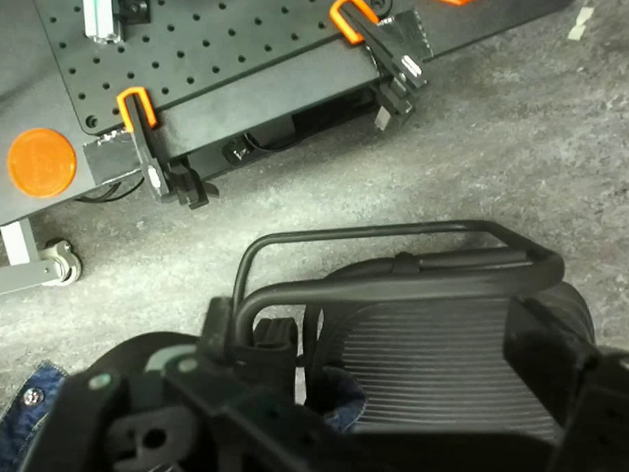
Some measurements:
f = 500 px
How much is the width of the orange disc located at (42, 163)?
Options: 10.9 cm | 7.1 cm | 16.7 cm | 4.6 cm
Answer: 7.1 cm
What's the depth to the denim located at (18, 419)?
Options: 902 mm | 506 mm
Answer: 506 mm
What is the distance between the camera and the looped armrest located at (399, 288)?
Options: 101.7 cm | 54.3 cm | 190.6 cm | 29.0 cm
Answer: 54.3 cm
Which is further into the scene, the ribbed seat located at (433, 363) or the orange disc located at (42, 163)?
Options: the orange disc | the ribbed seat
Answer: the ribbed seat
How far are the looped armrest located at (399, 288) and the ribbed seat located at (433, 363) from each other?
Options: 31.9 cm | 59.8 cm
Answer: 31.9 cm
